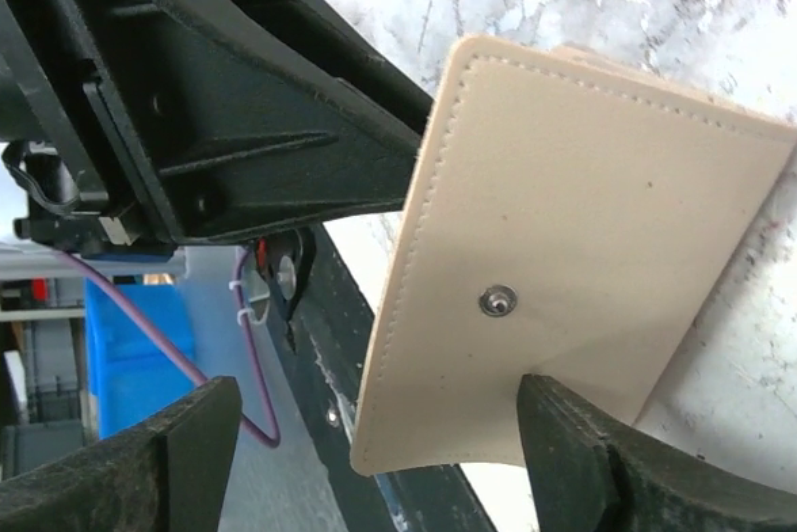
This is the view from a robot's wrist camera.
The wallet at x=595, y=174 on the left side of the tool?
(a) No
(b) Yes

(a) No

How far ahead of the fingertips is the wallet, measured along the gripper's pointing direction?

1.5 centimeters.

